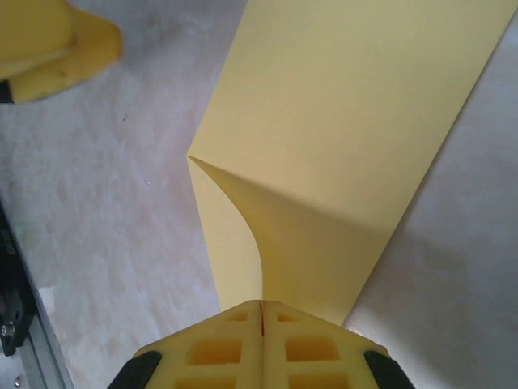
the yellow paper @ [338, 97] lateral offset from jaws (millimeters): right: 31
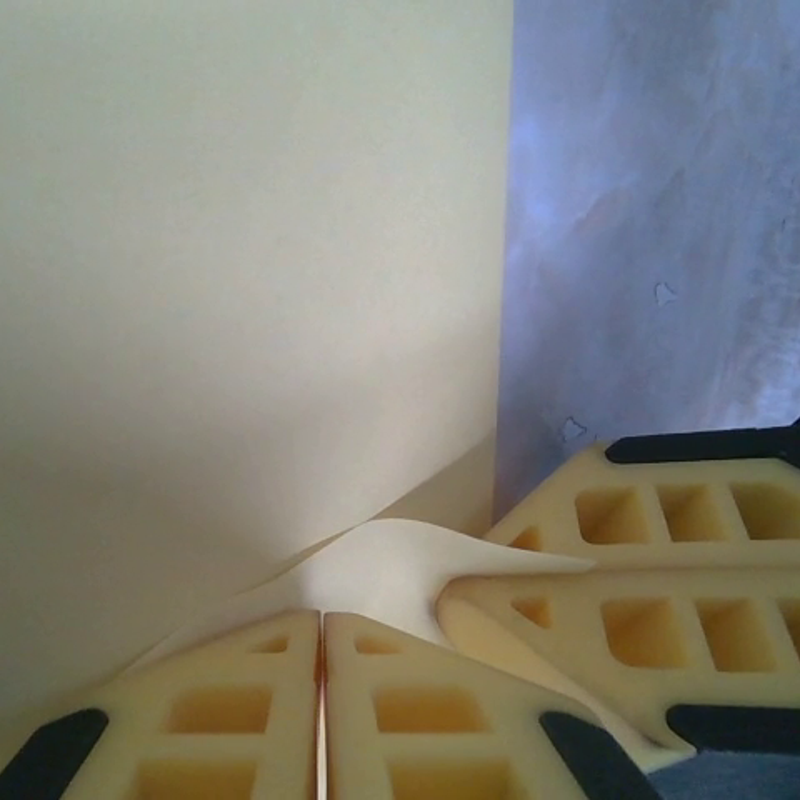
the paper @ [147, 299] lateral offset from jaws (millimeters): left: 18
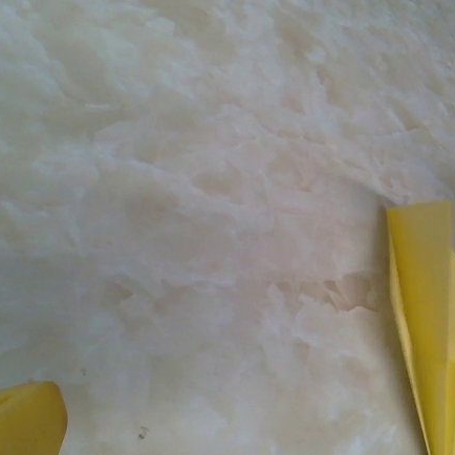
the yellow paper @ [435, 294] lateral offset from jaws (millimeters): right: 104
